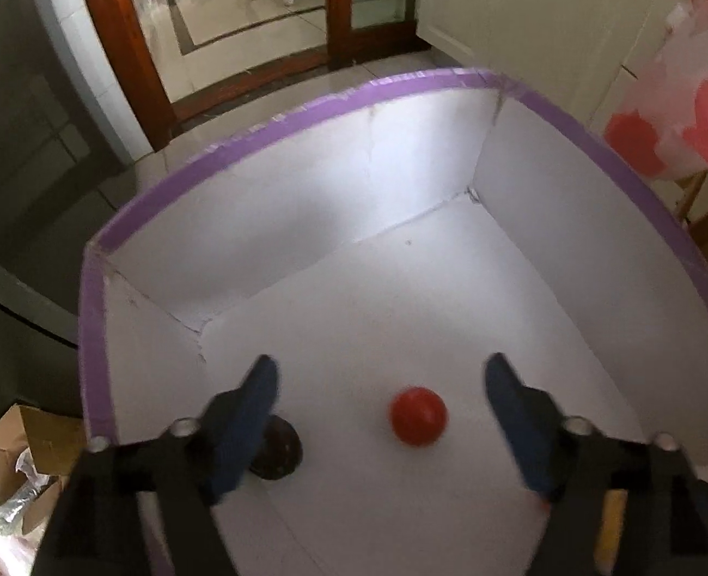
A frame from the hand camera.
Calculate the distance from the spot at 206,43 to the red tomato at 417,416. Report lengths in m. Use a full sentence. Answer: The red tomato at 417,416 lies at a distance from the spot at 206,43 of about 1.961 meters.
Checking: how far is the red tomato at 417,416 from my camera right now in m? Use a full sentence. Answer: The red tomato at 417,416 has a depth from the camera of 0.168 meters.
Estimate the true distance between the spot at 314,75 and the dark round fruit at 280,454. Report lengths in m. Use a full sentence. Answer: In the real scene, the spot at 314,75 and the dark round fruit at 280,454 are separated by 1.310 meters, point to point.
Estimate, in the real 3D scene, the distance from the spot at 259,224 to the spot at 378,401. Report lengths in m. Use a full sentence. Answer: The distance separating the spot at 259,224 and the spot at 378,401 is roughly 0.123 meters.
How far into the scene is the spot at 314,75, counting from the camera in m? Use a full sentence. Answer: Relative to the camera, the spot at 314,75 sits at a depth of 1.102 meters.
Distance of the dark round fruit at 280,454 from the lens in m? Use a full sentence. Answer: Relative to the camera, the dark round fruit at 280,454 sits at a depth of 0.162 meters.
